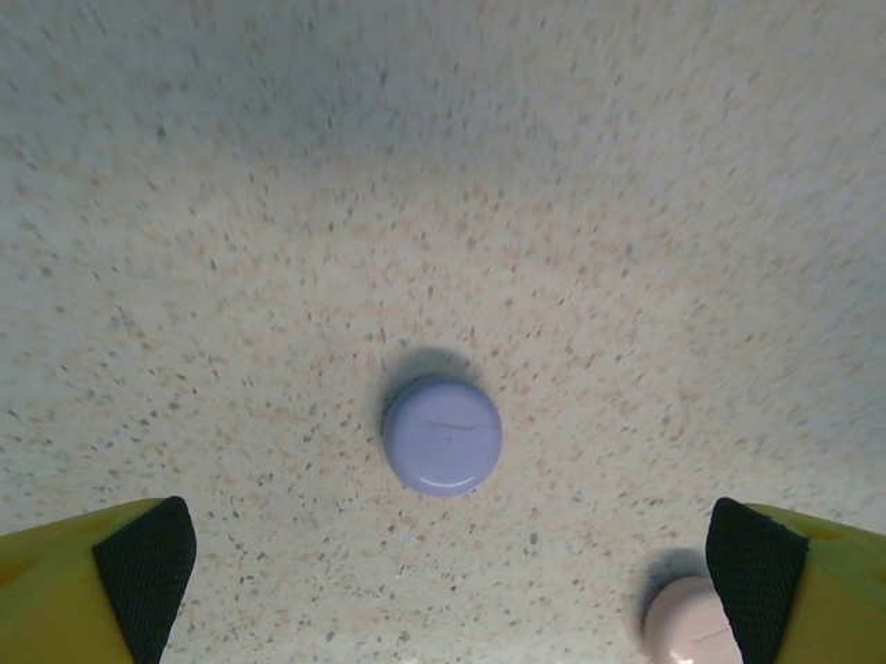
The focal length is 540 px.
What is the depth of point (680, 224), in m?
0.265
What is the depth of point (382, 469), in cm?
22.8
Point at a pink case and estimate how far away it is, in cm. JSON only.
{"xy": [692, 623], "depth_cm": 23.4}
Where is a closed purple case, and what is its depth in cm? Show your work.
Position in the image: (440, 436)
Edges: (381, 435), (503, 435)
Apparent size = 503 − 381 = 122 px
True size ≈ 5.0 cm
Distance from the camera = focal length × true size ÷ apparent size = 540 × 5.0 ÷ 122 = 22.1 cm
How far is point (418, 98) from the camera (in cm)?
23.9
